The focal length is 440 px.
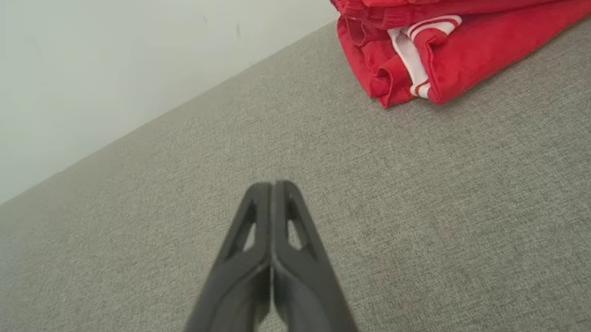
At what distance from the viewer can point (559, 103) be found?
21.4cm

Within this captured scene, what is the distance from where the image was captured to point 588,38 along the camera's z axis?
0.23m

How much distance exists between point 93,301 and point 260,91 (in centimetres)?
20.6

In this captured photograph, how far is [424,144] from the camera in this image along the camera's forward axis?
236 millimetres

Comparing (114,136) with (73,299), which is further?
(114,136)

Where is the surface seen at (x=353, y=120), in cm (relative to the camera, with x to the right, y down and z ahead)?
(3.7, -2.9, 27.7)

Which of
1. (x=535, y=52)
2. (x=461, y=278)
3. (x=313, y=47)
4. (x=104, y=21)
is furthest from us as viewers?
(x=104, y=21)

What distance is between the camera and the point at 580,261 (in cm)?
16.5

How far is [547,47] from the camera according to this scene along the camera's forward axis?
24.1 centimetres

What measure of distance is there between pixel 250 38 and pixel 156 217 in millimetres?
345

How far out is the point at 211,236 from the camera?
0.26 meters

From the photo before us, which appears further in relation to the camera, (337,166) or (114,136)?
(114,136)

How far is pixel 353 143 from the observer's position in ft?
0.86

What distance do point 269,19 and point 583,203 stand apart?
0.47 meters

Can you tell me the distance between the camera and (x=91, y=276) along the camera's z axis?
299 mm

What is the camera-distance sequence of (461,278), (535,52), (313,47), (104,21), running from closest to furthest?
(461,278) < (535,52) < (313,47) < (104,21)

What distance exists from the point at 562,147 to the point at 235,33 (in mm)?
461

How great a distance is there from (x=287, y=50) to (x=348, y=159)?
21.0 cm

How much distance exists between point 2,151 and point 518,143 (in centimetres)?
73.5

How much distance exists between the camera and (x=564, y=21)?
0.776 ft

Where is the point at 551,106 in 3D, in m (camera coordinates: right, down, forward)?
(0.127, -0.029, 0.214)

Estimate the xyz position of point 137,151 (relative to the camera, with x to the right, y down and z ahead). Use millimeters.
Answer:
(-151, -13, 413)
